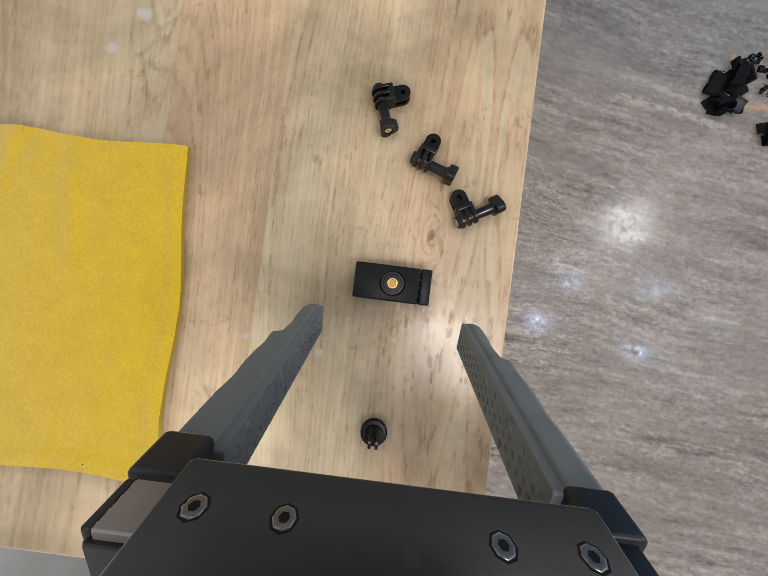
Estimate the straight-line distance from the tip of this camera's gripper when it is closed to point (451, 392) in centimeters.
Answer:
14.4

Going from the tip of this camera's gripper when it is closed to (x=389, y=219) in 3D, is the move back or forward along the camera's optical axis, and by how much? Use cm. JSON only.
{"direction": "forward", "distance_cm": 10.7}

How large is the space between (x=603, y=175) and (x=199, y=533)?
1.540m

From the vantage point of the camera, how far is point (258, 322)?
27.2 centimetres

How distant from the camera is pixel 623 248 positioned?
1154 millimetres

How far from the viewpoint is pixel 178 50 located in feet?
0.906

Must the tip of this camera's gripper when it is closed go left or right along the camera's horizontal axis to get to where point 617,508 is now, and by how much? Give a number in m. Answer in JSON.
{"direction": "right", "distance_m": 0.050}

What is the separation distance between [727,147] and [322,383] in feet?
6.079

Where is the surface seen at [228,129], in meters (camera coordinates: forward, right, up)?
(0.275, -0.153, 0.155)

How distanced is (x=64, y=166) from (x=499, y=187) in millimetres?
421

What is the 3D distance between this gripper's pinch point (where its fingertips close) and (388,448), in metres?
0.168

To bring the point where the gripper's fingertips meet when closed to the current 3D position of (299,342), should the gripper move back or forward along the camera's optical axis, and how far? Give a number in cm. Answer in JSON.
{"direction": "back", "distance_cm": 4.3}

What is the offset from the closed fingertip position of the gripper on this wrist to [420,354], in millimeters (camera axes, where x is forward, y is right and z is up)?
(105, 31, -41)

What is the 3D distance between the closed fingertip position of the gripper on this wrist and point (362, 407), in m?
0.142

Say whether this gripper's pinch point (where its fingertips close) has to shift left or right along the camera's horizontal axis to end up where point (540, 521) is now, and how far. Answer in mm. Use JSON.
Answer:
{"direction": "right", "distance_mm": 25}

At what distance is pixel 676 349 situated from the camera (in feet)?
3.768

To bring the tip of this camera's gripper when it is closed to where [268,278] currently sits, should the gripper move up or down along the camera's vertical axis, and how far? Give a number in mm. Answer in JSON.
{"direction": "up", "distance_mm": 32}

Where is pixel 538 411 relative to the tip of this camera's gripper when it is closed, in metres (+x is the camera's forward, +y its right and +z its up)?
(-0.070, 0.049, -0.019)

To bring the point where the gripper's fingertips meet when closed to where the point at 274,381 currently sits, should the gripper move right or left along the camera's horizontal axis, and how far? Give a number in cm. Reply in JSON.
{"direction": "left", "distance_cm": 4.2}

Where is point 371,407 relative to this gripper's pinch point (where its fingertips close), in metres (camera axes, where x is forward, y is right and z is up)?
(0.105, -0.016, -0.092)
